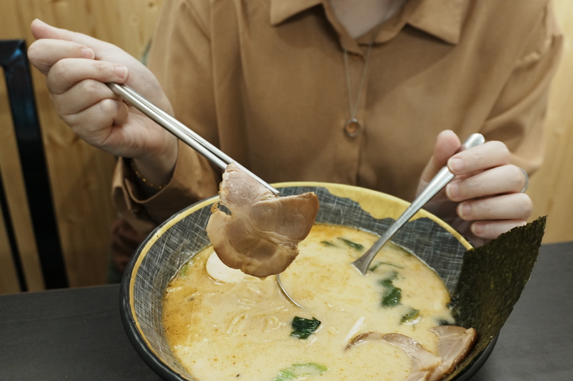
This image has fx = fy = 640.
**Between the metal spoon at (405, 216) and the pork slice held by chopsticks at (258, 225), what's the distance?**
Approximately 11.0cm.

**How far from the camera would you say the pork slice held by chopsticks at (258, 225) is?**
Approximately 38.0cm.

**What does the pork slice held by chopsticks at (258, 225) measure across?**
Approximately 5.8cm.

